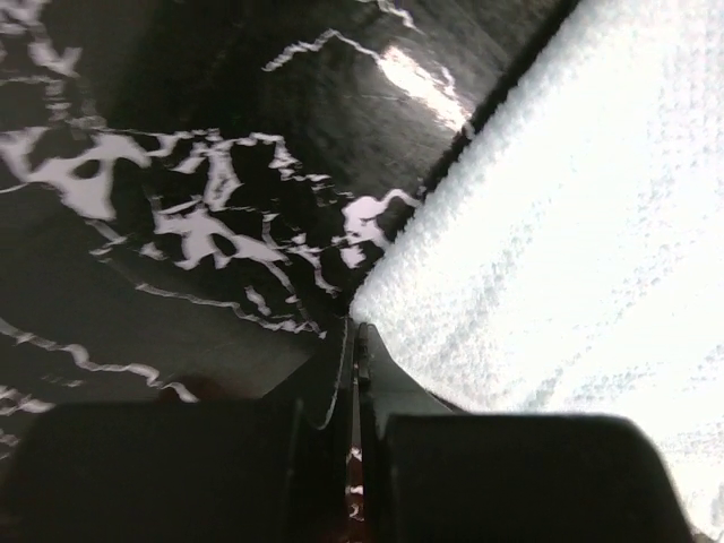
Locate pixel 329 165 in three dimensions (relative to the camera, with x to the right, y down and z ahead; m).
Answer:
(-0.010, -0.033, 0.133)

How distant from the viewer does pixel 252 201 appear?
135 millimetres

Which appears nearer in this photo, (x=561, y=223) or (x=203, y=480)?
(x=203, y=480)

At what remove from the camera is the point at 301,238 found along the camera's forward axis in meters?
0.142

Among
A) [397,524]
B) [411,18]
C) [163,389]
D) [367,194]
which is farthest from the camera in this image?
[163,389]

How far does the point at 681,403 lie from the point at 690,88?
13.4cm

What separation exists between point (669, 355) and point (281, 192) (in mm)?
167

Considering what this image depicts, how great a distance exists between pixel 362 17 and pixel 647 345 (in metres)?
0.160

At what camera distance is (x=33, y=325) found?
5.67 inches

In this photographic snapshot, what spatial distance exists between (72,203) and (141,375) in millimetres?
64

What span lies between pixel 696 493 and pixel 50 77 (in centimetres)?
30.8

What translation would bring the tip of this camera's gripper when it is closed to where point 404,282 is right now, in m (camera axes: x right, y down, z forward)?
(0.016, -0.017, 0.000)

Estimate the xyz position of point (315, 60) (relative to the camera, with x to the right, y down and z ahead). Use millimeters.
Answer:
(-13, -59, 120)

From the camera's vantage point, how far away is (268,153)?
5.09 inches

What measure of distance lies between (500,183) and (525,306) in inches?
1.86

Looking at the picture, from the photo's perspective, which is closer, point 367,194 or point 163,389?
point 367,194

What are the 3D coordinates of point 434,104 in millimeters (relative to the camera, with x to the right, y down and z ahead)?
(21, -50, 129)

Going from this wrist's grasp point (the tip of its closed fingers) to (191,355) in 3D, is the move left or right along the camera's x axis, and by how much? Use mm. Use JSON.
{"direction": "left", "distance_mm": 59}

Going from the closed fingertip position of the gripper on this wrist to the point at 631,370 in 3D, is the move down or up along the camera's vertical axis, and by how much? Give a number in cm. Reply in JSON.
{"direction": "down", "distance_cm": 2.0}

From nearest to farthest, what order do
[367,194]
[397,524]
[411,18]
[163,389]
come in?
[397,524]
[411,18]
[367,194]
[163,389]

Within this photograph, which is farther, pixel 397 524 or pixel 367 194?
pixel 367 194

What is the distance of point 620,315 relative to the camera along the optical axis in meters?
0.167

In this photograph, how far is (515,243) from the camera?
0.487 ft

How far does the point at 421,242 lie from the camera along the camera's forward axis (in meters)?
0.145

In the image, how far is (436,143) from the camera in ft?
0.440

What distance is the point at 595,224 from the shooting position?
149 mm

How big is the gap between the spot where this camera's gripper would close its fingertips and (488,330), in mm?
49
